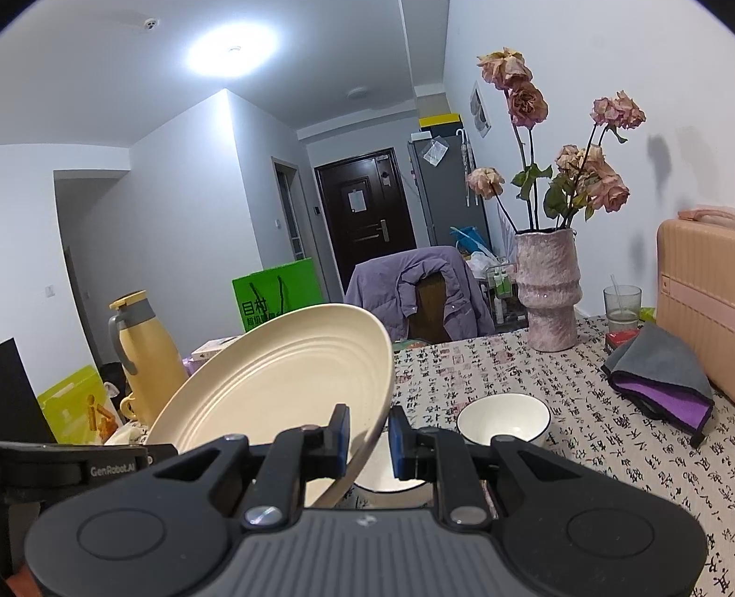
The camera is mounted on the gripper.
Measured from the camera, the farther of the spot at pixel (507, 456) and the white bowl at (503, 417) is the white bowl at (503, 417).
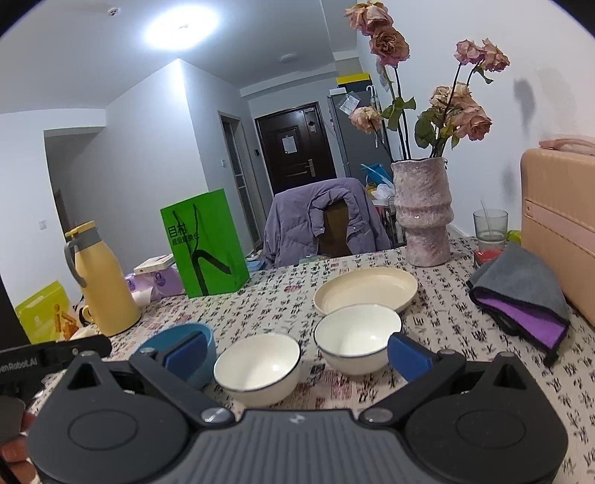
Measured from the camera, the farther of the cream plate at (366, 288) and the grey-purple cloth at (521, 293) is the cream plate.
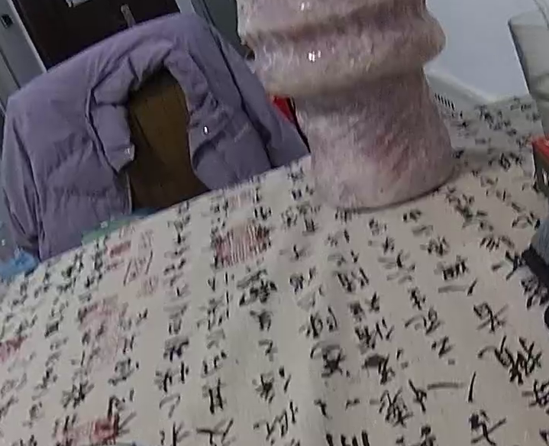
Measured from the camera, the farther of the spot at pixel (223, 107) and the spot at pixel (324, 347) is the spot at pixel (223, 107).
